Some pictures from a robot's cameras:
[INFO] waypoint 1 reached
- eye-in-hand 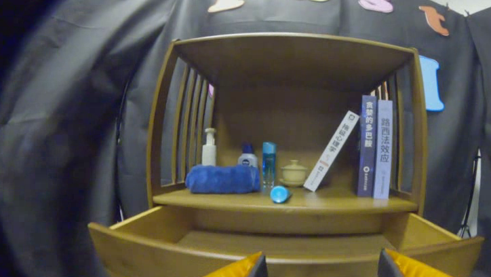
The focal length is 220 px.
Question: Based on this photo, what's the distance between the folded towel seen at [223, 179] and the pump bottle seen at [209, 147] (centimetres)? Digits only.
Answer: 20.9

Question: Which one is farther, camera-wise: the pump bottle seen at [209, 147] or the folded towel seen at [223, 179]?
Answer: pump bottle

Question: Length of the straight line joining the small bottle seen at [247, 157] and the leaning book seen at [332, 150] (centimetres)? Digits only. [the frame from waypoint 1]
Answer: 26.6

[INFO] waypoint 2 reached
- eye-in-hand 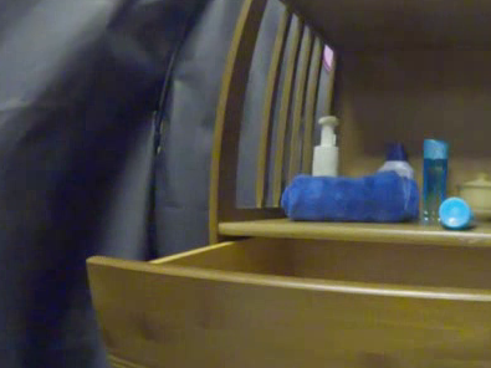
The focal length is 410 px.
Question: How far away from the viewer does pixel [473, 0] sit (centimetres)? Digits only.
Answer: 50.1

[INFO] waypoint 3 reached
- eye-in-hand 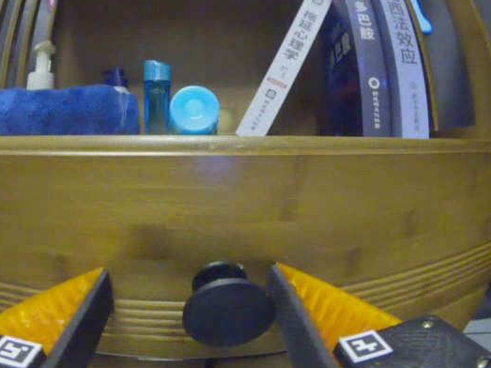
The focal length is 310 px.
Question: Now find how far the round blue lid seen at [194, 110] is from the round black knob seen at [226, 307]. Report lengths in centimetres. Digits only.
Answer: 13.2

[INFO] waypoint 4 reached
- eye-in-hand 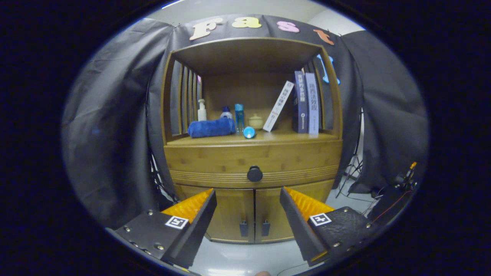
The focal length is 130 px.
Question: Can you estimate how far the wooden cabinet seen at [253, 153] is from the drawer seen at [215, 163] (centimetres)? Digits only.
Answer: 10.9

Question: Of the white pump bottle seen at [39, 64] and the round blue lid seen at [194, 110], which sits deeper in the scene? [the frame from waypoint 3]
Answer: white pump bottle

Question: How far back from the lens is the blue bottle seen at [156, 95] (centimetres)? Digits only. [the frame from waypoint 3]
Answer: 41.6

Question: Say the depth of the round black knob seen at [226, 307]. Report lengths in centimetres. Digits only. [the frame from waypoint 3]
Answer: 12.7

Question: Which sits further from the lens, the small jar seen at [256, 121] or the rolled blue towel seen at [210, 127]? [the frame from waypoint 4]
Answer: small jar

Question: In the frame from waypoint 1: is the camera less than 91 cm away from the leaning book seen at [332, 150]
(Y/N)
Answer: Y

